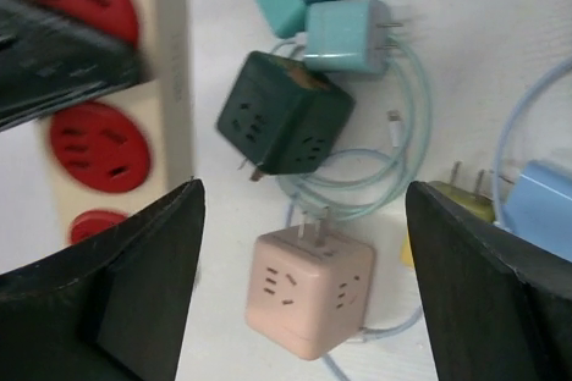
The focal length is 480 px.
When handing tools across in bottom-to-top image order, which of the loose pink plug cube seen at 311,292 or the dark green plug cube seen at 281,112 passes over last? Answer: the dark green plug cube
If a banner gradually covered the image from the bottom up, which of the loose pink plug cube seen at 311,292 or the dark green plug cube seen at 281,112 would be hidden first? Answer: the loose pink plug cube
